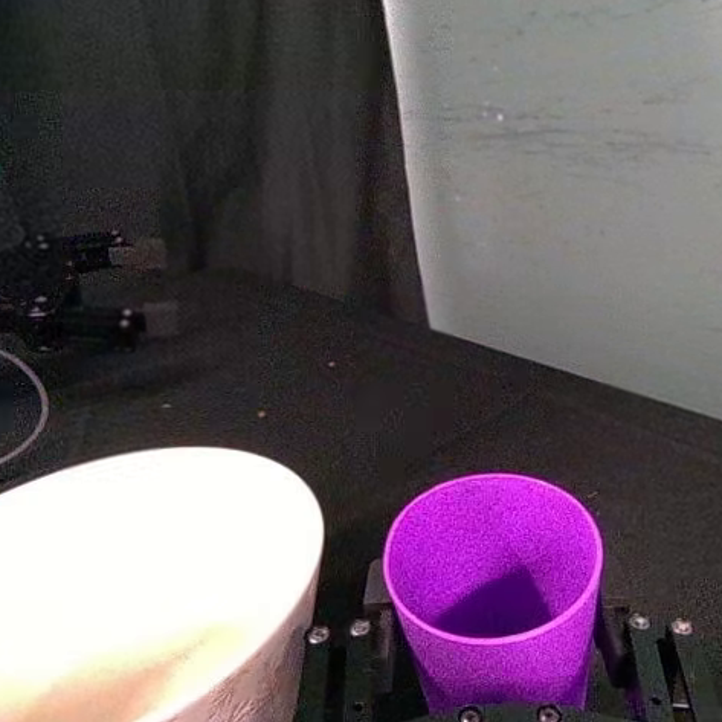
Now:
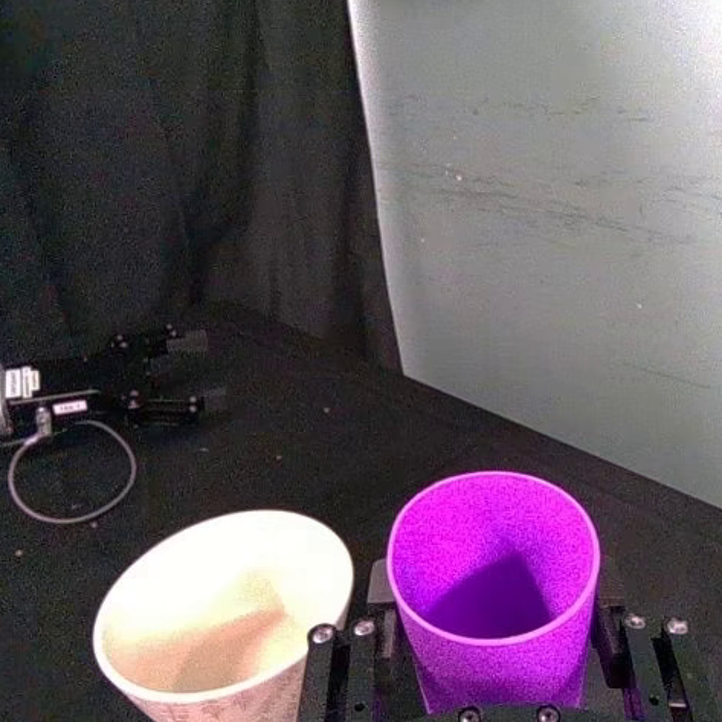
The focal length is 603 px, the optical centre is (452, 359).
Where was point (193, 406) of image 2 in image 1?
[125, 320]
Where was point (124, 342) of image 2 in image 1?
[45, 243]
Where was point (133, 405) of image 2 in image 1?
[36, 312]
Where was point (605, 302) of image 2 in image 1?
[682, 251]
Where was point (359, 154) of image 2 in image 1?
[383, 95]
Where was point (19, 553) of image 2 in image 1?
out of view
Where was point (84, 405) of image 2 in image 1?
out of view
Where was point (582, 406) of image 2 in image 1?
[651, 385]
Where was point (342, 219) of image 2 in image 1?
[364, 173]
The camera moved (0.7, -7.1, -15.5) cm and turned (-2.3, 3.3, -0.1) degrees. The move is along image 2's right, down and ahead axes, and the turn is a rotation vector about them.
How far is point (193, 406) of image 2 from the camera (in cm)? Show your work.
In image 1: (125, 320)
Lens distortion: small
Corrected for the turn = (125, 320) rotated by (2.3, -3.3, 0.1) degrees = (77, 293)
Shift in x = 77 − 193 = -116 px
Pixels from centre = 77 − 452 = -375 px
Depth = (focal length × move right − pixels from centre × move ahead) / shift = (603 × 0.7 − (-375) × (-15.5)) / (-116) = (422.1 − 5812.5) / (-116) = -5390.4 / (-116) = 46.5 cm
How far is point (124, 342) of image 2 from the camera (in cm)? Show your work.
In image 1: (45, 243)
Lens distortion: small
Corrected for the turn = (45, 243) rotated by (2.3, -3.3, 0.1) degrees = (-11, 211)
Shift in x = -11 − 124 = -135 px
Pixels from centre = -11 − 452 = -463 px
Depth = (focal length × move right − pixels from centre × move ahead) / shift = (603 × 0.7 − (-463) × (-15.5)) / (-135) = (422.1 − 7176.5) / (-135) = -6754.4 / (-135) = 50.0 cm
